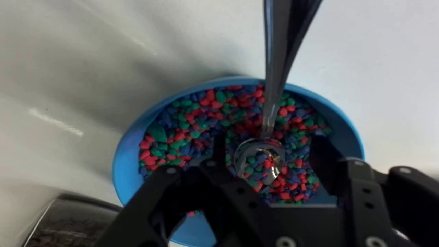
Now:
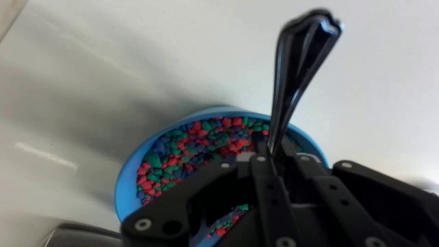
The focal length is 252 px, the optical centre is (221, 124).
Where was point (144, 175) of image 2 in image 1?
[147, 150]
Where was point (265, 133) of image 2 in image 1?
[290, 109]
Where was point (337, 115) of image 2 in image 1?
[371, 93]
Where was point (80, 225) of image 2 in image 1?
[80, 197]
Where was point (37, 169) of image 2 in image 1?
[32, 136]
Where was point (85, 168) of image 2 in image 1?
[84, 137]
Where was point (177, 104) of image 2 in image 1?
[186, 70]
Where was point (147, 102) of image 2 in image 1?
[153, 66]
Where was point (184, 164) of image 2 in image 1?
[193, 140]
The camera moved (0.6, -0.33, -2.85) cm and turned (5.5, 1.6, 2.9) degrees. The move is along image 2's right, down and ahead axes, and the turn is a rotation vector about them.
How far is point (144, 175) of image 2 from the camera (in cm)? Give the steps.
In image 1: (147, 150)
Lens distortion: small
Corrected for the turn = (147, 150) rotated by (-5.5, -1.6, -2.9) degrees = (140, 179)
Parallax in x = 140 - 144 = -4 px, too small to triangulate
Depth by eye: about 21.0 cm
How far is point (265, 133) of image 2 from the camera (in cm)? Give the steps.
In image 1: (290, 109)
Lens distortion: small
Corrected for the turn = (290, 109) rotated by (-5.5, -1.6, -2.9) degrees = (282, 130)
Parallax in x = 282 - 265 = 17 px
Pixels from centre = 282 - 221 = 61 px
Depth = (focal length * move right - pixels from centre * move ahead) / parallax = (252 * 0.6 - 61 * (-2.85)) / 17 = (151.2 - (-173.85)) / 17 = 325.05 / 17 = 19.1 cm
